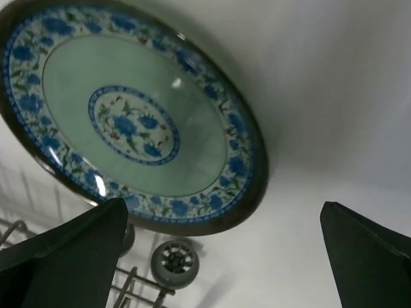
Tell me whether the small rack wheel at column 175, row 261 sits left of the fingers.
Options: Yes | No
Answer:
Yes
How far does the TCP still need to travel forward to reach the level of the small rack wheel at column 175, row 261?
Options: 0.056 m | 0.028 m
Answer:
0.028 m
